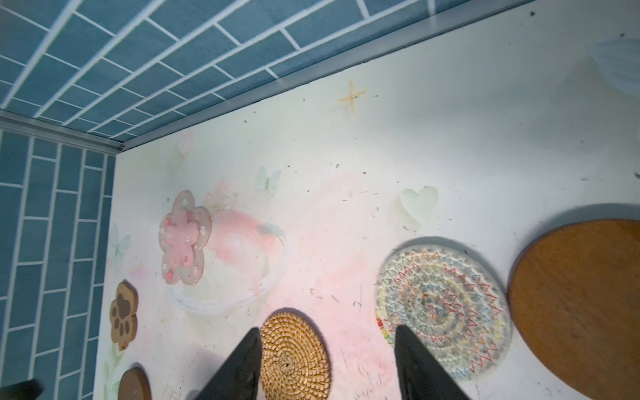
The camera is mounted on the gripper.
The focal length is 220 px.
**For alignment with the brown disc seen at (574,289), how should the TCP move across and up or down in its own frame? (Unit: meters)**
right 0.173 meters, down 0.028 meters

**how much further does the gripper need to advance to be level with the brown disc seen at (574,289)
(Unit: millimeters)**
54 millimeters

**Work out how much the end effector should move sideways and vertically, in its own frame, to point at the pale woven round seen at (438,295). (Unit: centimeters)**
right 10.1 centimeters, down 6.5 centimeters

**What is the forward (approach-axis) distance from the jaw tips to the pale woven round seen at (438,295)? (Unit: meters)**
0.083 meters

